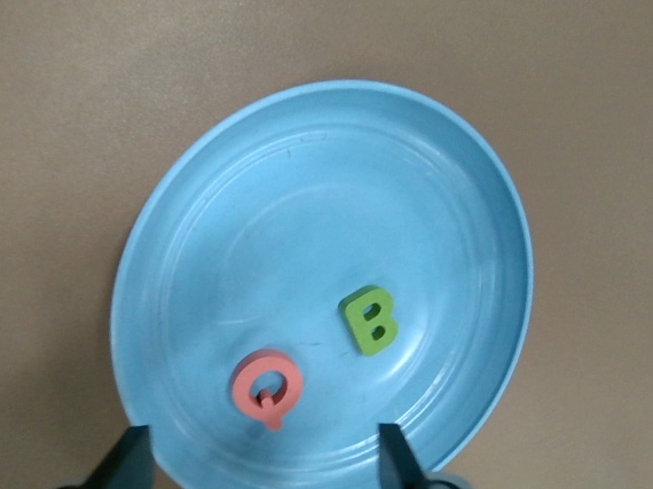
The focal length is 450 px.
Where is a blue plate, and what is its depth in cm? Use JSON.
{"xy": [332, 189], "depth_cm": 19.8}
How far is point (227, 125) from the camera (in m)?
0.156
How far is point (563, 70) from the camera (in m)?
0.230
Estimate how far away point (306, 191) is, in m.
0.195
